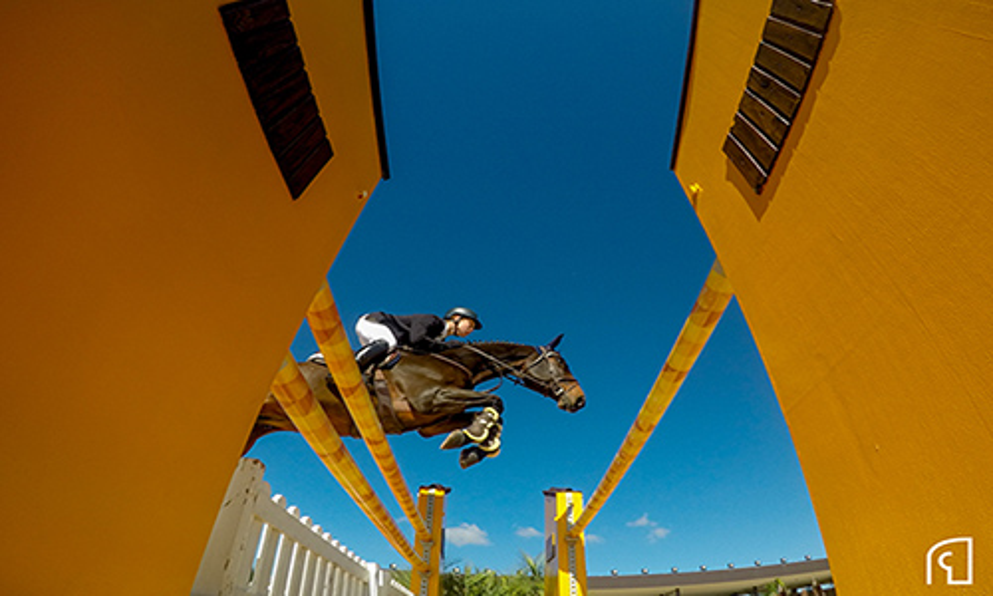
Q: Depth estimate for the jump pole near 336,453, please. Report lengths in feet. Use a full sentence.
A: The z-distance from the camera to the jump pole near 336,453 is 12.0 ft.
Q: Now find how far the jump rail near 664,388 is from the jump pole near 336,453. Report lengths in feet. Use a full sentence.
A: Going straight from the jump pole near 336,453 to the jump rail near 664,388 covers 7.0 ft.
